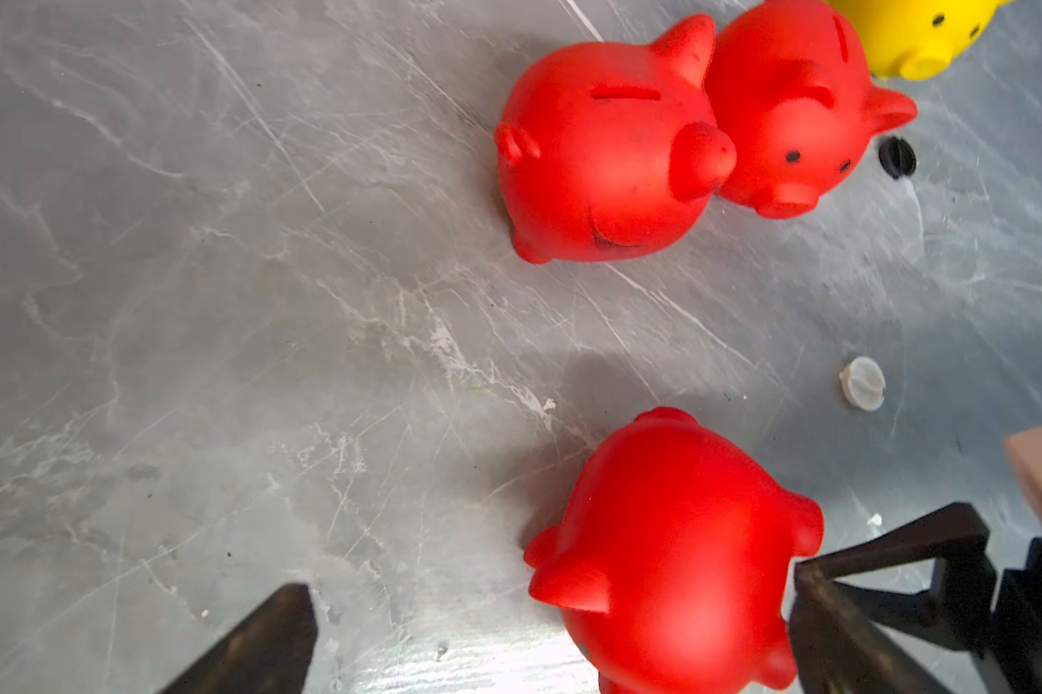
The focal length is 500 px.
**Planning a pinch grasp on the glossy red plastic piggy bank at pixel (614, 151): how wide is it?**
9.8 cm

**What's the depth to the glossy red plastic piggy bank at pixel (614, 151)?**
21.7 cm

